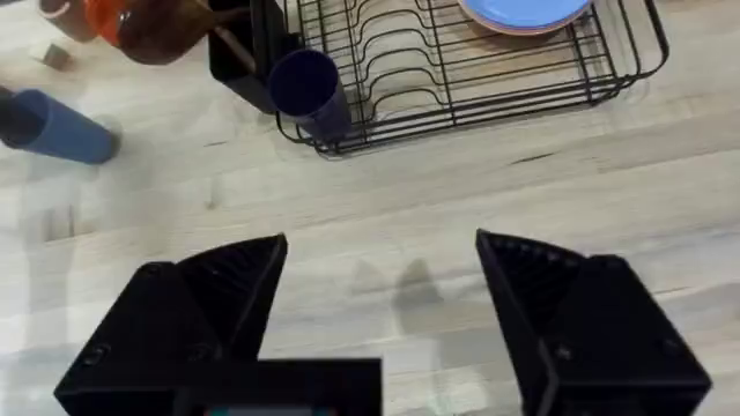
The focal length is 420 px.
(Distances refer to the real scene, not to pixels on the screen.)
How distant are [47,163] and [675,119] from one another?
82.2 centimetres

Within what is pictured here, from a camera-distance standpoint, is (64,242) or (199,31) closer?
(199,31)

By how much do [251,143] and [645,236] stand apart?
486 mm

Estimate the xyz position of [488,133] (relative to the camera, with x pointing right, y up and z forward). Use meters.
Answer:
(0.138, 0.084, 0.516)

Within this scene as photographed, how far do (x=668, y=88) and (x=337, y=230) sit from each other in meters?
0.426

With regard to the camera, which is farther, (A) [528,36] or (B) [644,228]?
(A) [528,36]

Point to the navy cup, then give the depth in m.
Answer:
(310, 90), 0.485 m

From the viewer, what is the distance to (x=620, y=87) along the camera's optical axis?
492 mm

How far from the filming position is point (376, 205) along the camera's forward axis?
20.40 inches

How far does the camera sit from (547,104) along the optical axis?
0.512 metres

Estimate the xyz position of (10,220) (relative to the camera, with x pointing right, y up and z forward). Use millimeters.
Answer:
(-510, -26, 591)

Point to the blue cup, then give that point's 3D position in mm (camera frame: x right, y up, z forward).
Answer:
[58,125], at (-373, 90, 497)

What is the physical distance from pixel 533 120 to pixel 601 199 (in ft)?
0.393

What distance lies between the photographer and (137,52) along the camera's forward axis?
0.357 metres

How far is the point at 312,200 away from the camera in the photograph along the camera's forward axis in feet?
1.745

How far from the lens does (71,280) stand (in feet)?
1.823

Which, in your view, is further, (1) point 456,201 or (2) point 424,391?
(1) point 456,201

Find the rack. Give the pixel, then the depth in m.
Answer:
[463, 69], 0.535 m

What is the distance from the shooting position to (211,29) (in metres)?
0.430

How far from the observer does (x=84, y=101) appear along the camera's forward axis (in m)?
0.618
